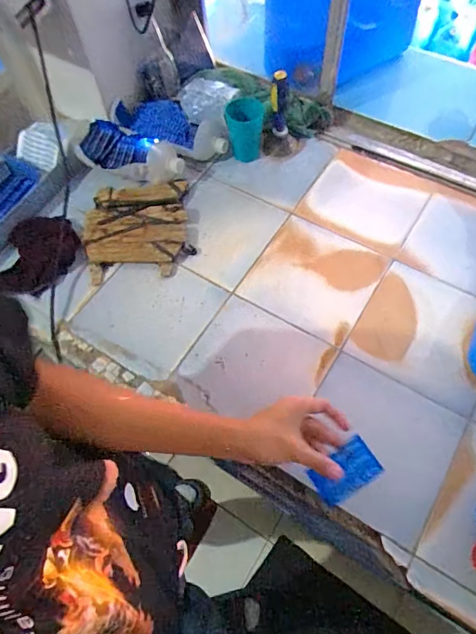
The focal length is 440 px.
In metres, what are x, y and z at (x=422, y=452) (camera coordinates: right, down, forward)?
(0.272, 0.200, 0.650)

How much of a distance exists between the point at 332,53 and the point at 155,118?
386 mm

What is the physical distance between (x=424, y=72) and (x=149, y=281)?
90.1 cm

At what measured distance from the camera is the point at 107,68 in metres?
0.951

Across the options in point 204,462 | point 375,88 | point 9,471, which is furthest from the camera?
point 204,462

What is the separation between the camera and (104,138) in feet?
2.995

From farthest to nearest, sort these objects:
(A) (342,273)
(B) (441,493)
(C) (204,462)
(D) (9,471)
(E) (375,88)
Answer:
(C) (204,462) > (E) (375,88) > (A) (342,273) > (B) (441,493) > (D) (9,471)

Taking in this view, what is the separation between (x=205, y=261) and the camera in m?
0.819

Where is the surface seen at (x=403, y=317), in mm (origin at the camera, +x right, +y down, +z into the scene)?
(270, 2, 722)

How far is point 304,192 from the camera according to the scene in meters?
0.909

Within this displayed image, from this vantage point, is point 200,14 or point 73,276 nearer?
point 73,276

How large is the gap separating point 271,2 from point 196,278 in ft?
1.947

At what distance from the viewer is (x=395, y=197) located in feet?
2.798

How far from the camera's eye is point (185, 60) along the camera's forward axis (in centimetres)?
101.4

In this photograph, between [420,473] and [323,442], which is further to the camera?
[420,473]

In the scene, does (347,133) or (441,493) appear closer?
(441,493)

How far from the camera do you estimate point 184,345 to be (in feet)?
2.360

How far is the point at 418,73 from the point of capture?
1.117 m

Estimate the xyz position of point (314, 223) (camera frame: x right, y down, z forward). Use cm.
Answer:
(14.3, -17.6, 82.8)

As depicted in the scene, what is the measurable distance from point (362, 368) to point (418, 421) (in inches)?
4.38

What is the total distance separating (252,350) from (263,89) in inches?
24.62

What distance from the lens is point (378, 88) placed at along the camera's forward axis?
107.8 cm

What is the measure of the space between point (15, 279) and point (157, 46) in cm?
55.6
